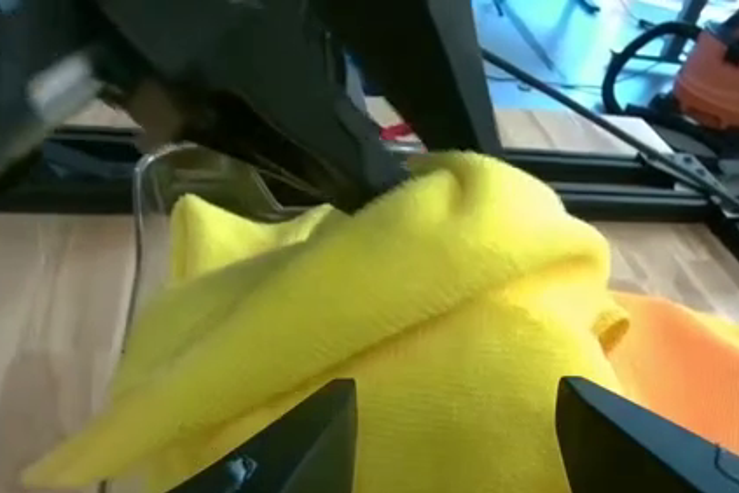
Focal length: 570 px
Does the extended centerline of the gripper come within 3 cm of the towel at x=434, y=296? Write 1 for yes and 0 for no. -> 1
